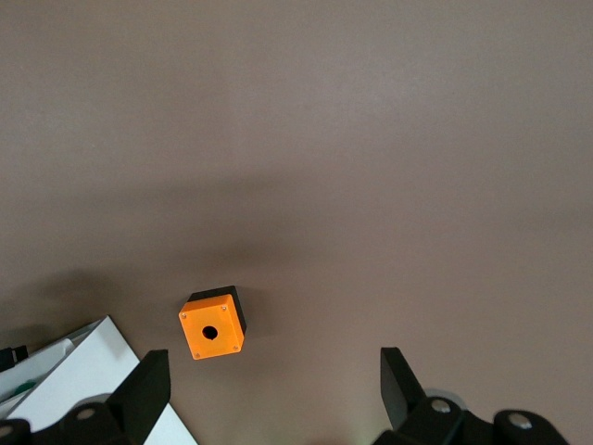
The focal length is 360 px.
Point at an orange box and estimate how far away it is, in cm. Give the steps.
Location: (210, 317)
Edge pixels: (207, 291), (219, 355)
Apparent size = √((219 − 207)² + (355 − 291)²) = 65 px
Physical size ≈ 9.5 cm
Depth = focal length × physical size / apparent size = 360 × 9.5 / 65 = 52.6 cm
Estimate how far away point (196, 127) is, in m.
0.497
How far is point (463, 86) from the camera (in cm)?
47.9
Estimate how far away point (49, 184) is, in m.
0.520
